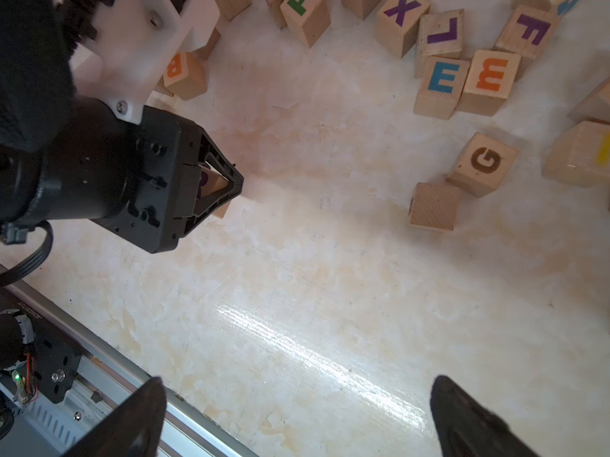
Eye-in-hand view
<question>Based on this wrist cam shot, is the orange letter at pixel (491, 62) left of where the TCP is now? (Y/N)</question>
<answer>N</answer>
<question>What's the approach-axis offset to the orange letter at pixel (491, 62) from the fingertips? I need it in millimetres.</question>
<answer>about 165 mm</answer>
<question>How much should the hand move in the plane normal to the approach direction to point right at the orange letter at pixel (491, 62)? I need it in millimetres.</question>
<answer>right by 138 mm, then up by 105 mm</answer>
